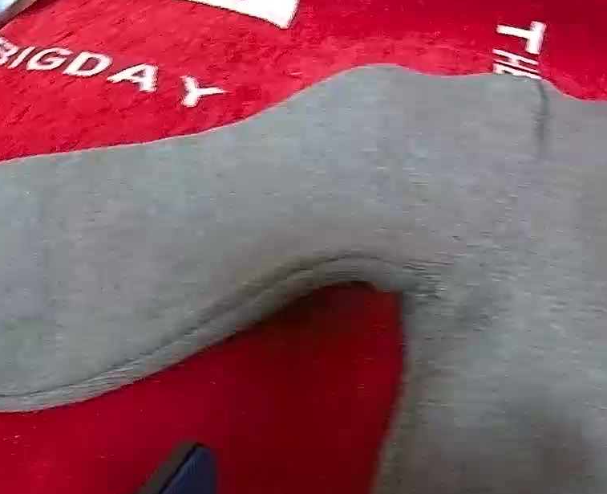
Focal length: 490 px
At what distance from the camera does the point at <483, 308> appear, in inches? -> I'd estimate 6.3 inches.
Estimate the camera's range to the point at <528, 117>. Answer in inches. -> Approximately 9.6 inches.
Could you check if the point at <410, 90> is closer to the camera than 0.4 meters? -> yes
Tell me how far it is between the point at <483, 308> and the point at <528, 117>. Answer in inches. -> Around 5.4 inches.
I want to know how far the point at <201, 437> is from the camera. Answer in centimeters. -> 15.1 centimeters, roughly.
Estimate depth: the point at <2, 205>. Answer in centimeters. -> It's roughly 21.5 centimeters from the lens.
